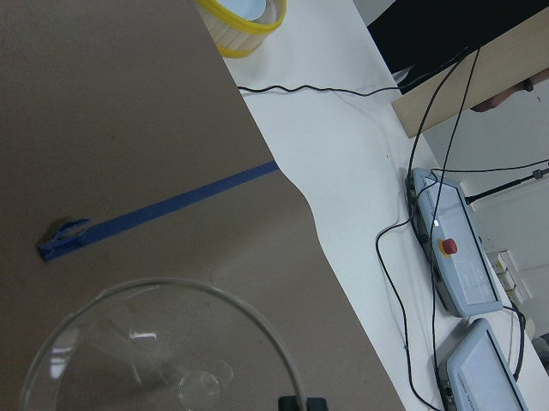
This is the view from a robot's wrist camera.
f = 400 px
Tell me how much more distant the surface at 425,120 is than the surface at 298,100. (in meters) approx. 0.211 metres
how far away is the surface at 237,50 from the camera in this shot
(in meters) approx. 0.550 metres
Where along the depth axis is the surface at 377,142, counting from the camera in meters? approx. 0.785 metres
